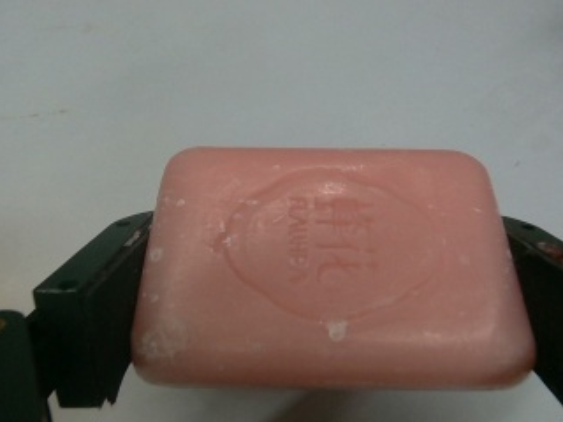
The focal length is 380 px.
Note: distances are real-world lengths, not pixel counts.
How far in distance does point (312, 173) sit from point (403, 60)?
0.526 feet

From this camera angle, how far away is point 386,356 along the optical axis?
0.061 m

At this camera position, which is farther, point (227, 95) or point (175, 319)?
point (227, 95)

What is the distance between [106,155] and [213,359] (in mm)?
139

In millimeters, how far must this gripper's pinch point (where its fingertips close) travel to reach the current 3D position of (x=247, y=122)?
88

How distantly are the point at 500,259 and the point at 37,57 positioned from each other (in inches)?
9.66

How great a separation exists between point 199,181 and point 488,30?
0.724ft

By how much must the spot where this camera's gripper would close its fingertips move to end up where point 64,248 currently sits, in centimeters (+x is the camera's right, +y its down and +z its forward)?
(-9.4, 0.7, 3.4)

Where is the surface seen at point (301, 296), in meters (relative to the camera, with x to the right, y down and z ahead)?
(0.003, 0.014, 0.064)

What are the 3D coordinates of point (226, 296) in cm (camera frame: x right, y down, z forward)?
(-0.9, 1.4, 6.4)

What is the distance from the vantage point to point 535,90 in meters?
0.192

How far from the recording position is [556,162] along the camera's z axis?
167mm

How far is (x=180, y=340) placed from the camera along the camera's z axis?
0.062 meters

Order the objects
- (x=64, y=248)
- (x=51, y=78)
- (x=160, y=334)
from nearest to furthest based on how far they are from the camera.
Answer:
(x=160, y=334), (x=64, y=248), (x=51, y=78)

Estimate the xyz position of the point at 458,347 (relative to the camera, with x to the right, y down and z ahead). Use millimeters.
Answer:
(29, 22, 62)

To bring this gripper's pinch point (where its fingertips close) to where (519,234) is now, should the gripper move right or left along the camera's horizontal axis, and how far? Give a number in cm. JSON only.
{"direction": "right", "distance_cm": 3.9}

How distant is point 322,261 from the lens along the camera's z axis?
67 millimetres

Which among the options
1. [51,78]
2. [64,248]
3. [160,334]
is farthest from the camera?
[51,78]

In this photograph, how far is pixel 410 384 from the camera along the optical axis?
0.205 ft

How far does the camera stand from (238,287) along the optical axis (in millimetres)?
65

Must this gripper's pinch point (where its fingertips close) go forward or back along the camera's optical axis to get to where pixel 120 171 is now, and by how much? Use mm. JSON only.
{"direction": "forward", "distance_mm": 54}

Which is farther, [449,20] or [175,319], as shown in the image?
[449,20]

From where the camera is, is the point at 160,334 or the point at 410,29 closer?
the point at 160,334

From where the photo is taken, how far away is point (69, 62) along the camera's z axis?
0.208 m

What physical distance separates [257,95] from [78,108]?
0.090m

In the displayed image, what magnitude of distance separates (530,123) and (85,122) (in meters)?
0.213

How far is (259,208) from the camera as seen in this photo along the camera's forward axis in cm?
7.2
